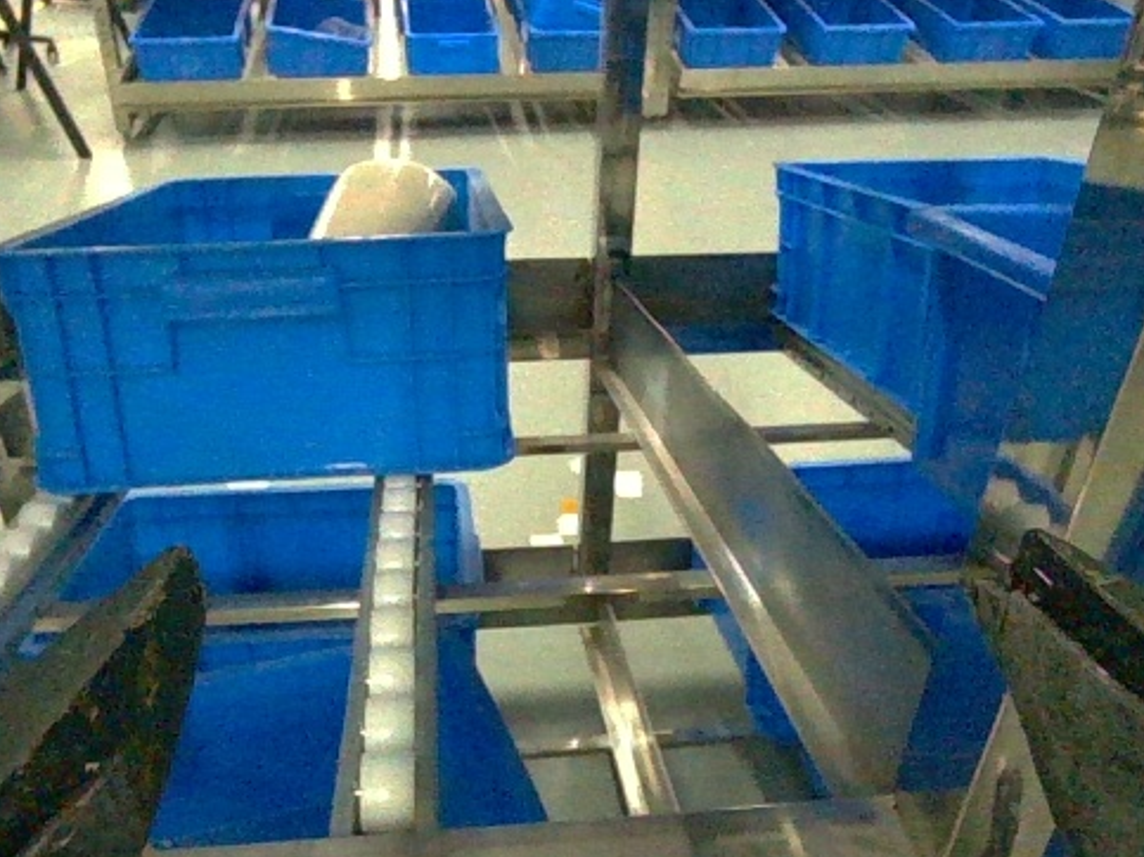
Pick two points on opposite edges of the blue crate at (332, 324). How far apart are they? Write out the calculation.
True span ~ 29.7 cm
Edges: (22, 343), (504, 314)
Span in the image = sqrt((504 - 22)**2 + (343 - 314)**2) = 483 px
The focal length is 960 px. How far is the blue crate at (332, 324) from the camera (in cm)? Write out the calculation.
Distance = focal length * true span / span in the image = 960 * 29.7 / 483 = 59.0 cm
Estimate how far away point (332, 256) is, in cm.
58.3
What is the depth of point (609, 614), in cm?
116.2
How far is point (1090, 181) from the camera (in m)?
0.249
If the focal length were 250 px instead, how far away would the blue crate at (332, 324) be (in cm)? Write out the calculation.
Distance = focal length * true span / span in the image = 250 * 29.7 / 483 = 15.4 cm
